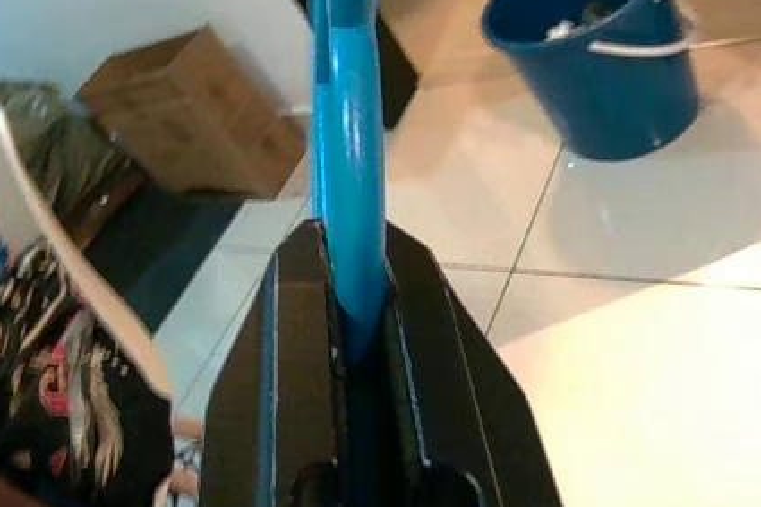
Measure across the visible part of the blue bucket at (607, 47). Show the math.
True span ≈ 22.8 cm
Endpoints: (531, 86), (678, 13)
Span in the image = √((678 − 531)² + (86 − 13)²) = 164 px
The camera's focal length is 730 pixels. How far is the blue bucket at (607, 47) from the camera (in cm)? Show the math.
Distance from the camera = focal length × true span / span in the image = 730 × 22.8 / 164 = 101.5 cm
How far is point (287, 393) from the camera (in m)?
0.07
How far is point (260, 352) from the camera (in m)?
0.07
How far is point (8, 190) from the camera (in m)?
0.70
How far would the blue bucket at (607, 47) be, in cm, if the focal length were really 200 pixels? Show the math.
Distance from the camera = focal length × true span / span in the image = 200 × 22.8 / 164 = 27.8 cm
